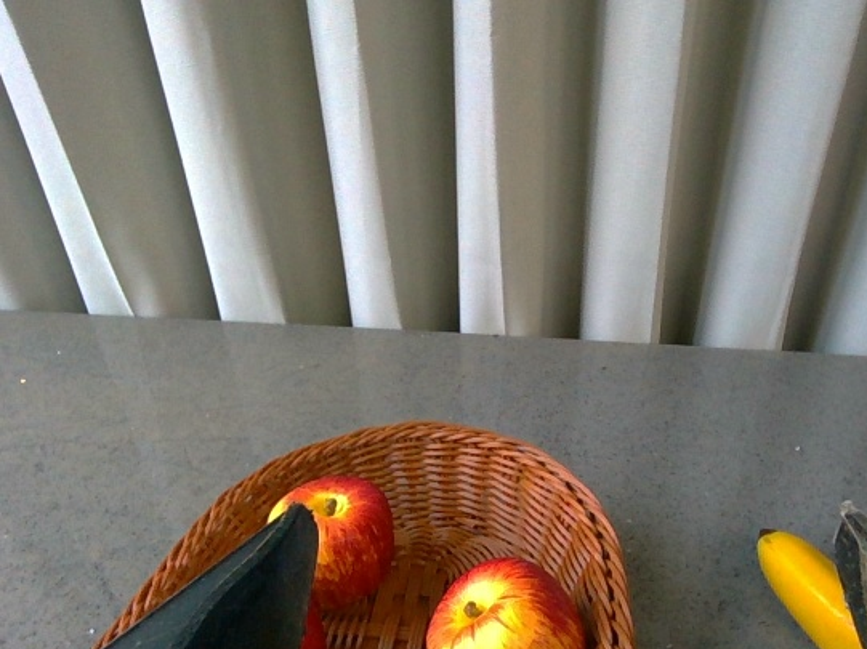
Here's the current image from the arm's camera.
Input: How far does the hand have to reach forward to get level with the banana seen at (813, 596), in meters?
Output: 0.177 m
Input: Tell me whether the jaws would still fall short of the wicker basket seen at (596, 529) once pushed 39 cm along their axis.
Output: No
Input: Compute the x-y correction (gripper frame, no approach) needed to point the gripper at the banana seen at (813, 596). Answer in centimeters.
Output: 16.2 cm to the right; 21.0 cm down
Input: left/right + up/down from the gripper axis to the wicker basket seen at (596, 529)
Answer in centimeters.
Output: 3.7 cm to the right; 16.3 cm down
